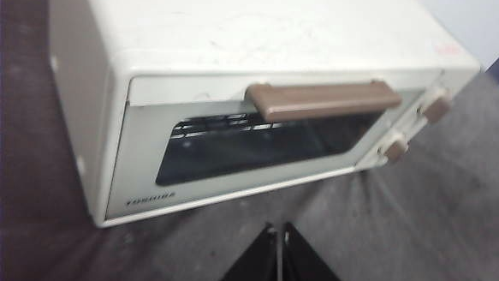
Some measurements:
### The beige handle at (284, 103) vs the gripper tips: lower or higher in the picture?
higher

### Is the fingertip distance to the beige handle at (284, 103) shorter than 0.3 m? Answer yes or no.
yes

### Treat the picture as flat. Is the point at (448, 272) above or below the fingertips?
below

